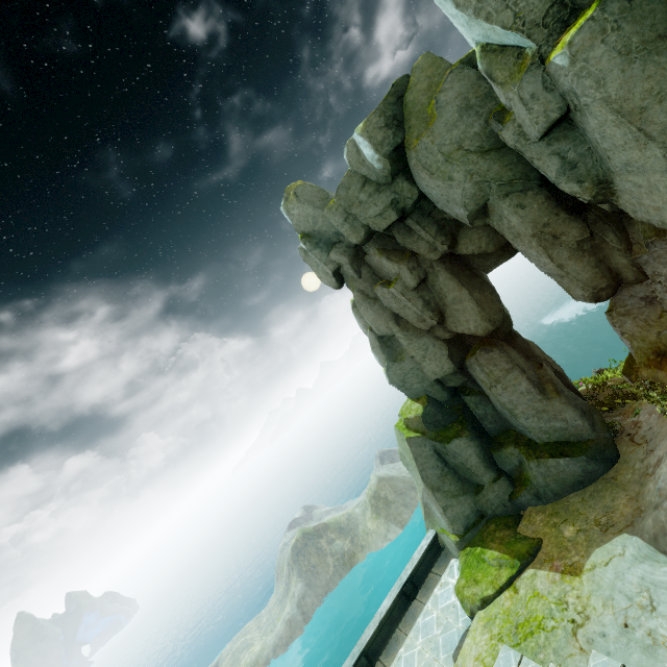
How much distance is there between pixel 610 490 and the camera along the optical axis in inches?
503

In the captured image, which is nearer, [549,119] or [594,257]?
[549,119]

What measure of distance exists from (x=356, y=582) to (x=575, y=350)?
60.6 metres

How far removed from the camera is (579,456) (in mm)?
13750

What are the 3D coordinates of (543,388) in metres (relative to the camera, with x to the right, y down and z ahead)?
(9.50, 2.48, 15.09)

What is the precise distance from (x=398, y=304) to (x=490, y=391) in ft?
19.7

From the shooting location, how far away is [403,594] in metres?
16.8

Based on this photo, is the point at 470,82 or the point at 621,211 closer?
the point at 621,211

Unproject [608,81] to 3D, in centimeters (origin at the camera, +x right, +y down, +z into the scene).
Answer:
(476, -437, 579)

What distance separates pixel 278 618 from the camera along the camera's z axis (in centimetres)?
4759

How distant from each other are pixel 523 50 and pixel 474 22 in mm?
1232

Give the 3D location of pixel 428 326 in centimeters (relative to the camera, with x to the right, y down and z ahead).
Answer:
(470, -33, 1642)

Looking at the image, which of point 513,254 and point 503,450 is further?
point 503,450

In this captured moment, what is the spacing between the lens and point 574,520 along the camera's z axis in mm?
12922

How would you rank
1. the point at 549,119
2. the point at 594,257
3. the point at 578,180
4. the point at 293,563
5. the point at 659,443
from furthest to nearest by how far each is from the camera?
the point at 293,563 → the point at 659,443 → the point at 594,257 → the point at 578,180 → the point at 549,119

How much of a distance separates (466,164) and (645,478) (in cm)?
1248

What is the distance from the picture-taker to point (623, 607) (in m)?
9.58

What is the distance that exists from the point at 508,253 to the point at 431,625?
53.7 ft

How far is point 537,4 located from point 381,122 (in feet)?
16.6

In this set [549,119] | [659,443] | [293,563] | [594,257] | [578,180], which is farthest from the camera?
[293,563]

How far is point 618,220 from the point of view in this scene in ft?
29.0

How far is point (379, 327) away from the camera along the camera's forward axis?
18031 millimetres

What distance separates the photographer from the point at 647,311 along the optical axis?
9586 millimetres
